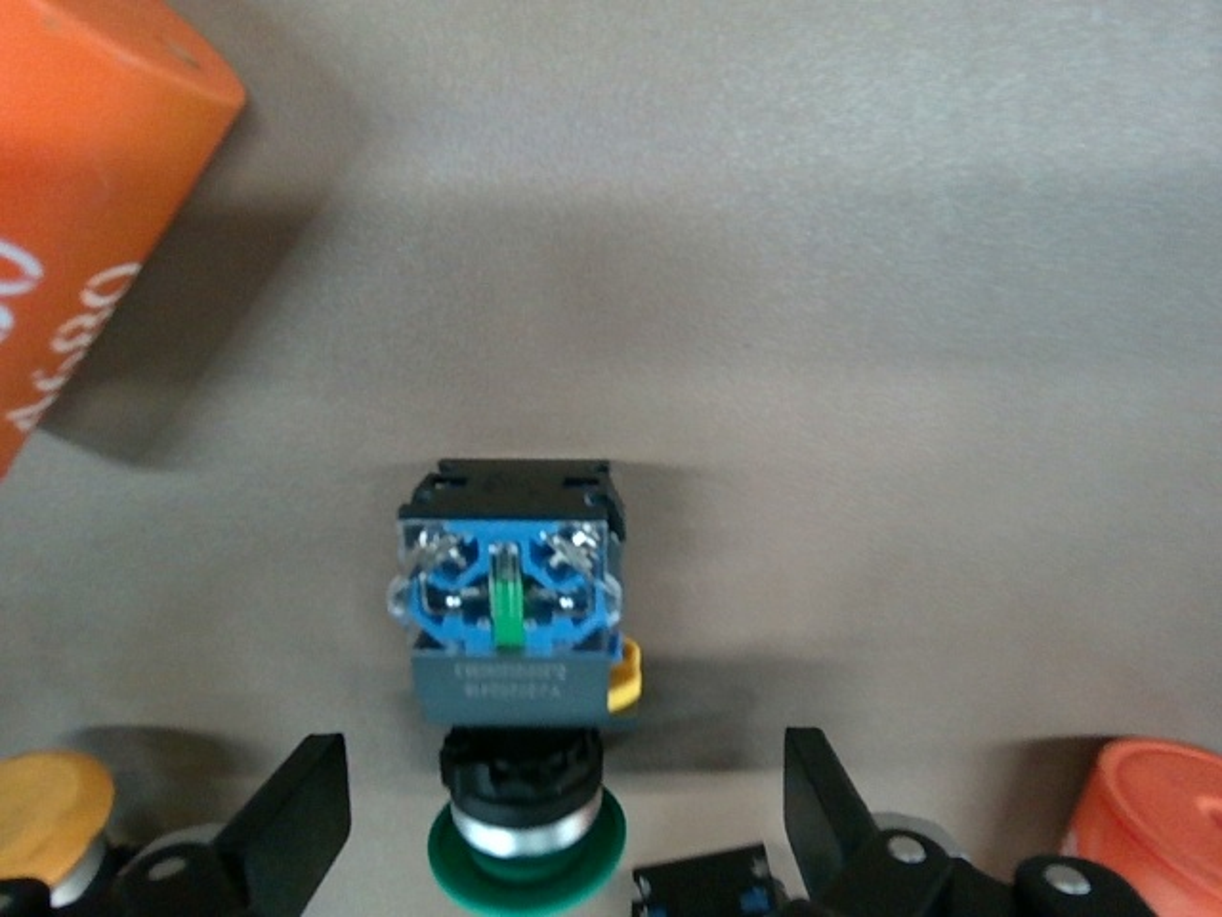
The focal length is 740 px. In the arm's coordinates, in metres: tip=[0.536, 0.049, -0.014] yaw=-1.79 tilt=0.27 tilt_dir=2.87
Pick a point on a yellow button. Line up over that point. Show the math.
Yellow button: at (58, 793)
Going straight down, the gripper lands at: (570, 746)
Error right in the picture ≈ -0.098 m
Error up in the picture ≈ 0.009 m (measured in the arm's xy plane; from this camera angle, the point appears below the landing spot)
Picture right, in the arm's axes = (cos(yaw), sin(yaw)) = (cos(-1.79), sin(-1.79)) = (-0.217, -0.976)
Picture up, in the arm's axes = (-sin(yaw), cos(yaw)) = (0.976, -0.217)
Move = error right × picture right + error up × picture up = -0.098 × (-0.217, -0.976) + 0.009 × (0.976, -0.217) = (0.030, 0.094) m
Target = tip + move = (0.536, 0.049) + (0.030, 0.094) = (0.566, 0.143) m
Distance to move = √(0.030² + 0.094²) = 0.099 m
Lined up before moving (within 0.02 m)? 0.099 ≥ 0.02, so no
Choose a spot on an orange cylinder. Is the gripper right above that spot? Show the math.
Orange cylinder: at (121, 104)
Going straight down, the gripper lands at: (570, 746)
Error right in the picture ≈ -0.048 m
Error up in the picture ≈ 0.127 m
Picture right, in the arm's axes = (cos(yaw), sin(yaw)) = (cos(-1.79), sin(-1.79)) = (-0.217, -0.976)
Picture up, in the arm's axes = (-sin(yaw), cos(yaw)) = (0.976, -0.217)
Move = error right × picture right + error up × picture up = -0.048 × (-0.217, -0.976) + 0.127 × (0.976, -0.217) = (0.134, 0.019) m
Target = tip + move = (0.536, 0.049) + (0.134, 0.019) = (0.670, 0.068) m
Distance to move = √(0.134² + 0.019²) = 0.135 m
Lined up (within 0.02 m)? 0.135 ≥ 0.02, so no
